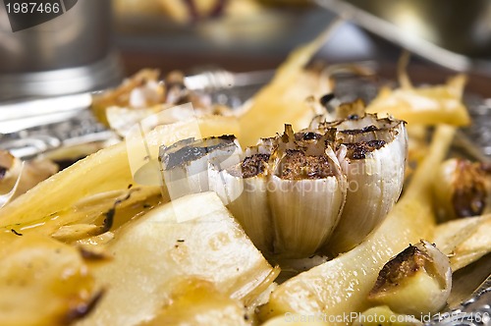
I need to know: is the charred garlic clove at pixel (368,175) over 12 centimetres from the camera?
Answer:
yes
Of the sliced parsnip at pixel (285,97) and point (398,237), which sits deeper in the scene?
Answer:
the sliced parsnip at pixel (285,97)
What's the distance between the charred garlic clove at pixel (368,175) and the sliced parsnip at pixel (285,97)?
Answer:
7.8 centimetres
